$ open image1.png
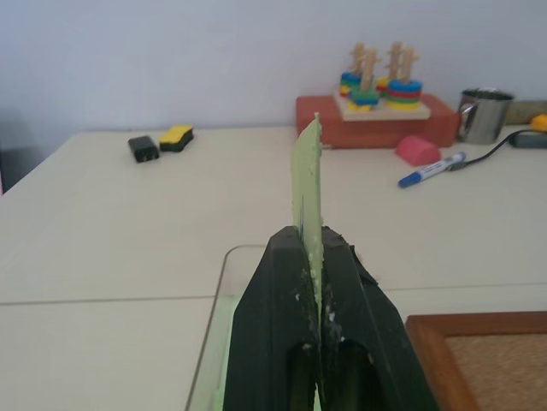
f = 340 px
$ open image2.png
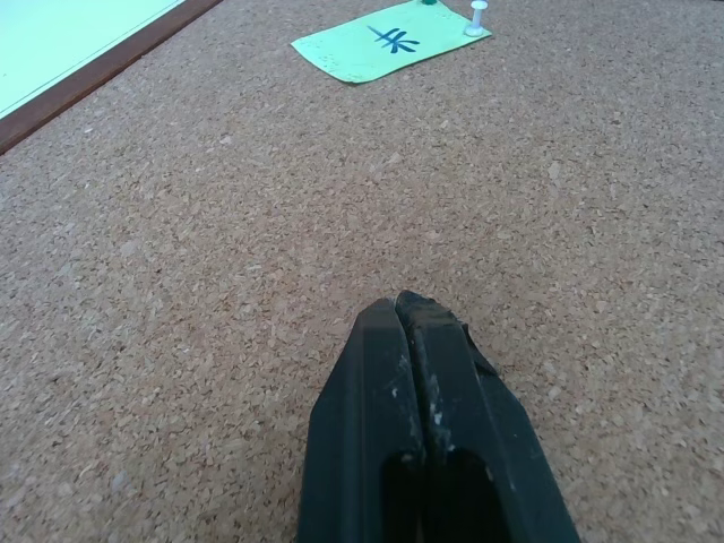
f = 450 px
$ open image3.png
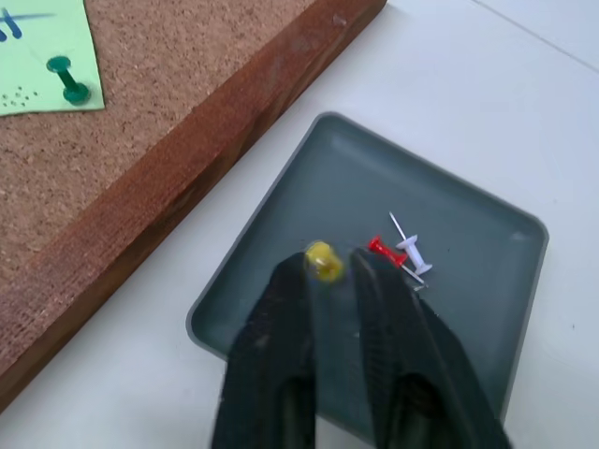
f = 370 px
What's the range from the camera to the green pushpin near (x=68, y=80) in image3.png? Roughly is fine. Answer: The depth is 4 inches.
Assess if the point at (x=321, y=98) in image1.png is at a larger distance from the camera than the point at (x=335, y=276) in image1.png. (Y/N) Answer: Y
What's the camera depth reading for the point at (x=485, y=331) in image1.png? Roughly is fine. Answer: I'd say 9 inches.
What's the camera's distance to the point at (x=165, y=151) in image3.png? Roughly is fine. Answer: The camera is 5 inches from the point at (x=165, y=151) in image3.png.
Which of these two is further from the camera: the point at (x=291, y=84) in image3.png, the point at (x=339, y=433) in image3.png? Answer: The point at (x=291, y=84) in image3.png is further away.
